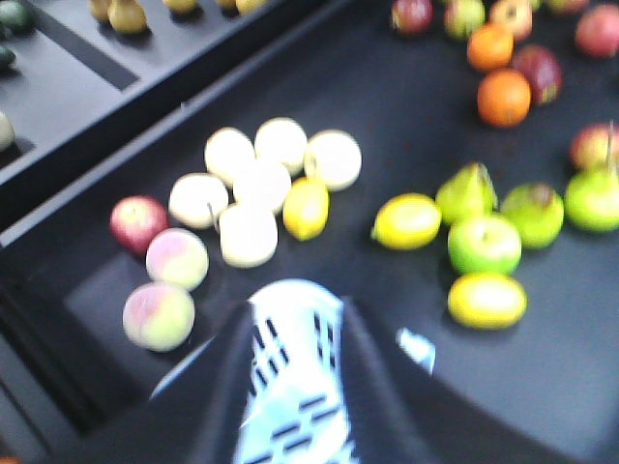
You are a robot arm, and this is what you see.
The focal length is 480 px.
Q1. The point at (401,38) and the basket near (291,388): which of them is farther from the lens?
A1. The point at (401,38) sits farther back.

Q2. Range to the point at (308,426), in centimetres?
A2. Close to 50.9 cm.

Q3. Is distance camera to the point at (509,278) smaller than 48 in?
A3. Yes.

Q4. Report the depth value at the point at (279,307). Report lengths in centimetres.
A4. Roughly 44.9 cm.

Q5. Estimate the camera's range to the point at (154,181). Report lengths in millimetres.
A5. 745 mm from the camera.

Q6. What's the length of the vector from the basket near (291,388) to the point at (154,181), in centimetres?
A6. Best guess: 38.9 cm.

